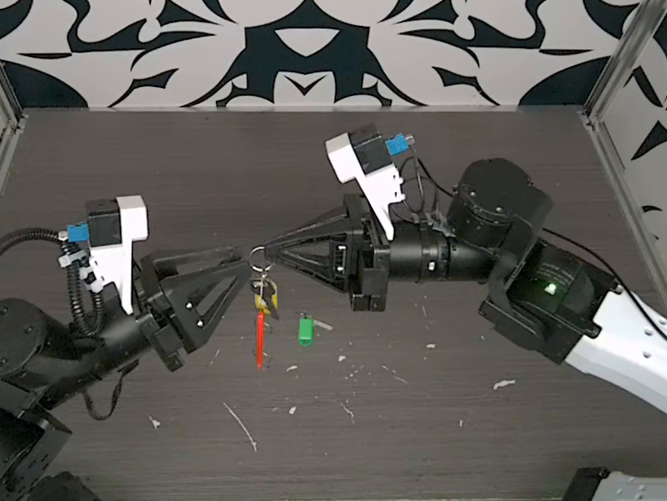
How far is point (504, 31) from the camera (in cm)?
114.9
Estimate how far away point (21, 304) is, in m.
0.46
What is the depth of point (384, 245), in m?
0.49
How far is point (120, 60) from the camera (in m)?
1.18
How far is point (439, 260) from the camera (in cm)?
51.9
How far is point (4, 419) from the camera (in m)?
0.49
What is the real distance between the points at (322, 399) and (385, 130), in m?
0.59
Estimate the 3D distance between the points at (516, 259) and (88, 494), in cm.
52.9
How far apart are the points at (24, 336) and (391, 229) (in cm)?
29.3
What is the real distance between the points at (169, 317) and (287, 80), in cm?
79.3
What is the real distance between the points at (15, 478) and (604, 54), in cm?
117.2
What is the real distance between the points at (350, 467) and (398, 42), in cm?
73.7
